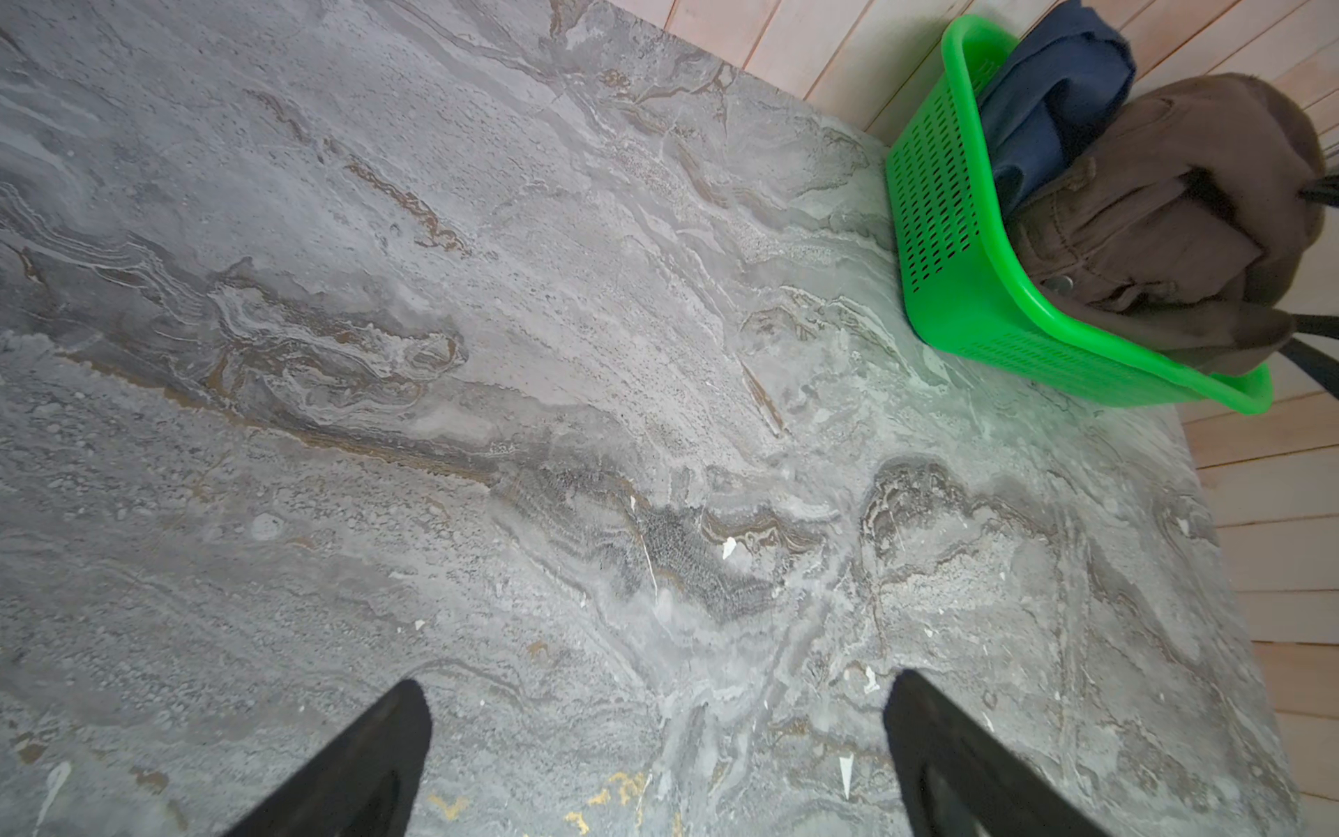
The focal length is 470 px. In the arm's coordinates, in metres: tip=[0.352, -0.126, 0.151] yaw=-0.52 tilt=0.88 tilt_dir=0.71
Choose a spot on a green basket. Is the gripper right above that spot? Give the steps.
Green basket: pixel (978, 309)
Spot straight below the gripper: (535, 654)
Error right in the picture ≈ 0.284 m
Error up in the picture ≈ 0.206 m
Picture right, in the arm's axes = (cos(yaw), sin(yaw)) = (cos(-0.52), sin(-0.52)) = (0.868, -0.497)
Picture up, in the arm's axes = (-sin(yaw), cos(yaw)) = (0.497, 0.868)
Move = error right × picture right + error up × picture up = 0.284 × (0.868, -0.497) + 0.206 × (0.497, 0.868) = (0.349, 0.038) m
Target = tip + move = (0.352, -0.126) + (0.349, 0.038) = (0.701, -0.088) m
Distance to move = √(0.349² + 0.038²) = 0.351 m
Lined up (within 0.02 m)? 0.351 ≥ 0.02, so no
